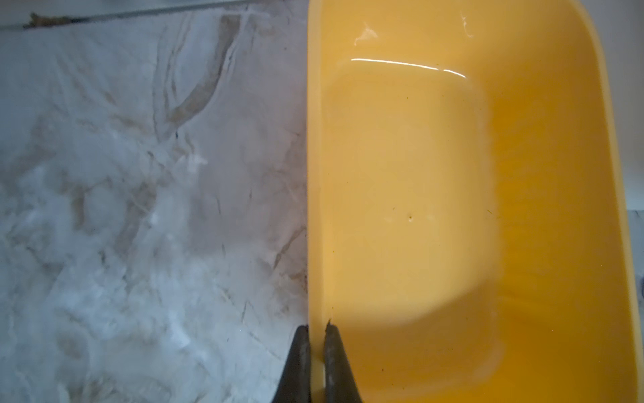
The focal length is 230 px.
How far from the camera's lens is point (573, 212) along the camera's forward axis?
0.13 meters

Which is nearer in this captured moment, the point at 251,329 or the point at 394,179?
the point at 251,329

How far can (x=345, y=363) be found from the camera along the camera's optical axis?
0.238 ft

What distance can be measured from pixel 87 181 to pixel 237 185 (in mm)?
84

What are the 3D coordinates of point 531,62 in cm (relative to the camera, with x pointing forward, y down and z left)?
(14.2, -8.7, -13.4)

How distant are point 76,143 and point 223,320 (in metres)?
0.13

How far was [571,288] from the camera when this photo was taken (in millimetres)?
132

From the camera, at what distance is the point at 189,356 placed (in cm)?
13.6

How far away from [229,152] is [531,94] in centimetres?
19.9

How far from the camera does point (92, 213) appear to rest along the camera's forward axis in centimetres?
13.0

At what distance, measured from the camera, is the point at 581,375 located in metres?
0.13

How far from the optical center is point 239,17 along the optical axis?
15.4cm

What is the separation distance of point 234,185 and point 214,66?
7.4 centimetres

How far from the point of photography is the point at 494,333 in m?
0.17

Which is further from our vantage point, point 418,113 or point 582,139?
point 418,113

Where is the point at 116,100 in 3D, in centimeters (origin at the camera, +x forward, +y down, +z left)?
(13.7, -6.2, 12.2)
